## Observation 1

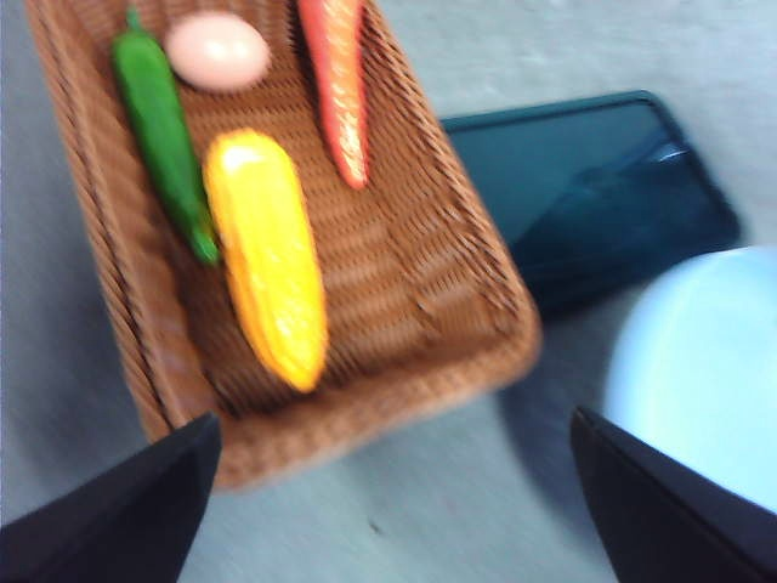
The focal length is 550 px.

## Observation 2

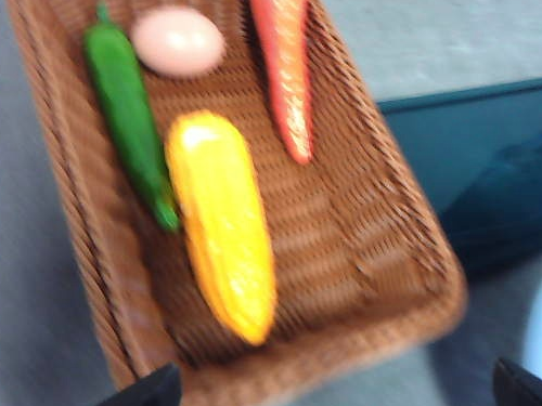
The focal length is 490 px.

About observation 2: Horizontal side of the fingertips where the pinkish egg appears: left
